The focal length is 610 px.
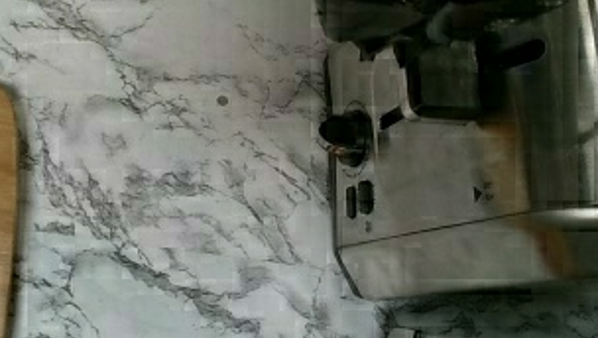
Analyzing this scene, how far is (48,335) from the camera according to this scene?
28.6 cm

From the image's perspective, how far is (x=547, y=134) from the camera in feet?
0.647

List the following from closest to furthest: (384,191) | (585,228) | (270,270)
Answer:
1. (585,228)
2. (384,191)
3. (270,270)

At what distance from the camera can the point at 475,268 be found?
8.90 inches

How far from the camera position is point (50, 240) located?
0.294m

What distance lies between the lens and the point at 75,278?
29.4 cm

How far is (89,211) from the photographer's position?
303 millimetres

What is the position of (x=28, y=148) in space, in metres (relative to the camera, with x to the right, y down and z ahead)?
(-0.134, -0.010, 0.299)

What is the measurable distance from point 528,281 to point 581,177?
41 mm

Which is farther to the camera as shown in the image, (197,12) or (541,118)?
(197,12)

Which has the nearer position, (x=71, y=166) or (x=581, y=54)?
(x=581, y=54)

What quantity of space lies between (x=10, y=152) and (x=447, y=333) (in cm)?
25.6

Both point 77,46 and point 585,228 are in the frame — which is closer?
point 585,228

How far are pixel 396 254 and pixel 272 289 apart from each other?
3.43 inches

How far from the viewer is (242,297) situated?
1.055ft

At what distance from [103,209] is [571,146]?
0.218 meters

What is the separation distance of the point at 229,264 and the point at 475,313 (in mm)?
154

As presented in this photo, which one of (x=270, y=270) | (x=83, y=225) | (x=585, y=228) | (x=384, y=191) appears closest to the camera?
(x=585, y=228)

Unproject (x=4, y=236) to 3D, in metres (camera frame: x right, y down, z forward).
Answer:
(-0.132, 0.031, 0.271)

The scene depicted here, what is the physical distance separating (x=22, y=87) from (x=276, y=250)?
156mm

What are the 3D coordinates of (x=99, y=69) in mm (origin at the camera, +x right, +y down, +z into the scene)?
(-106, -53, 319)

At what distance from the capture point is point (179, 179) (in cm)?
32.2

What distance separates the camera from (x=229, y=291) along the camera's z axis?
1.048 feet
